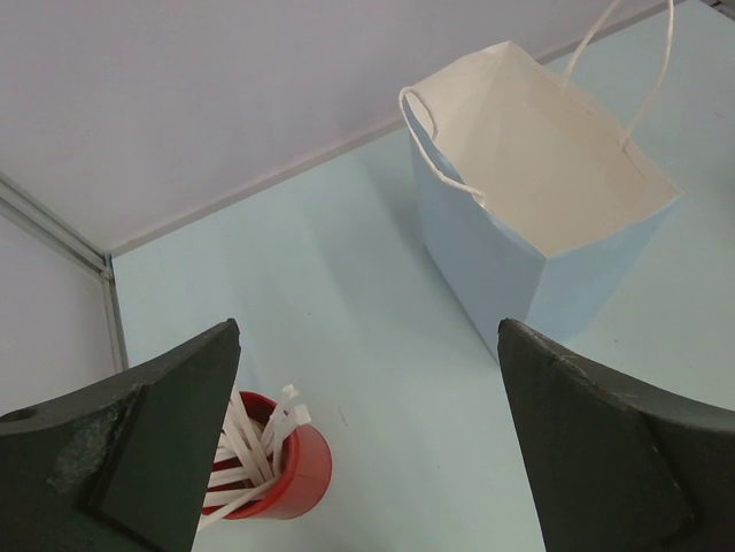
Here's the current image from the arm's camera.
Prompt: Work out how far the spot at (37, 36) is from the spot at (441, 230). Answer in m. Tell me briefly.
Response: Straight-line distance, the spot at (37, 36) to the spot at (441, 230): 0.467m.

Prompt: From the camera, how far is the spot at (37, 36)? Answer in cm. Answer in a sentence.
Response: Looking through the camera, the spot at (37, 36) is about 46.3cm away.

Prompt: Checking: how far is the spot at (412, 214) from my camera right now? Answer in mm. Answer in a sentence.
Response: From where the picture was taken, the spot at (412, 214) is about 650mm away.

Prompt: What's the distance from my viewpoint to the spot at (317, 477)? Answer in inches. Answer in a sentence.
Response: The depth of the spot at (317, 477) is 17.7in.

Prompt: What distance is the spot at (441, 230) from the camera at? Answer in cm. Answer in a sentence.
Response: The depth of the spot at (441, 230) is 47.6cm.

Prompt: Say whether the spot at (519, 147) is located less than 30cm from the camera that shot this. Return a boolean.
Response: False

